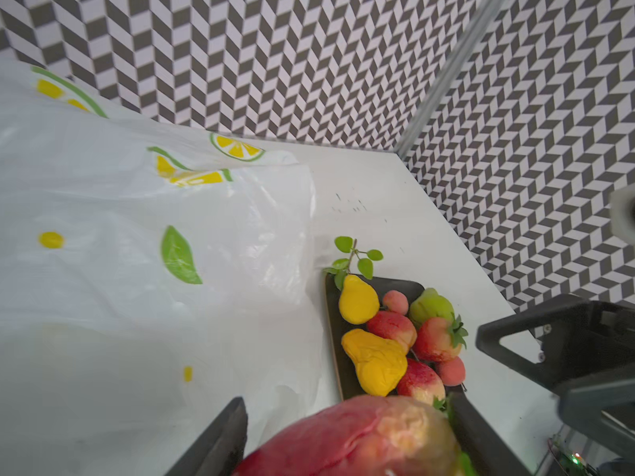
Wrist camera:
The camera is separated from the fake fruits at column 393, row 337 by 34 centimeters.
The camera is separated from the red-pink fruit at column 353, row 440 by 7 centimeters.
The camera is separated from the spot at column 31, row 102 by 20 centimeters.
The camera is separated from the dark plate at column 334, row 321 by 37 centimeters.
